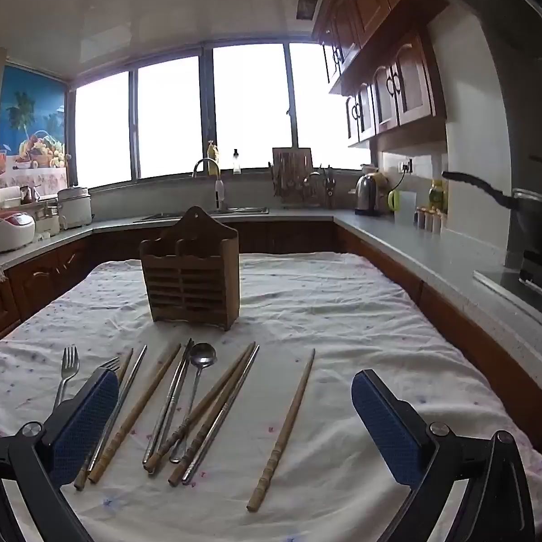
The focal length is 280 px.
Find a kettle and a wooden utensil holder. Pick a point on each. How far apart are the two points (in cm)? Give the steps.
Kettle: at (367, 192), depth ~ 132.5 cm
Wooden utensil holder: at (189, 265), depth ~ 40.7 cm
Offset in the image plane ~ 93.2 cm
Depth offset = 132.5 - 40.7 = 91.8 cm
Straight-line distance = sqrt(offset in the image plane**2 + depth offset**2) = sqrt(93.2**2 + 91.8**2) = 130.8 cm
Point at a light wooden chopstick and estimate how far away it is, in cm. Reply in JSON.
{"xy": [264, 481], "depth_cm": 18.0}
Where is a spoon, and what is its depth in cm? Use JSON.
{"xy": [202, 355], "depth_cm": 34.6}
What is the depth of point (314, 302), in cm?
49.4
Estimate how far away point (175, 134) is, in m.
1.94
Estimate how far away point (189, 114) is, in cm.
187.5
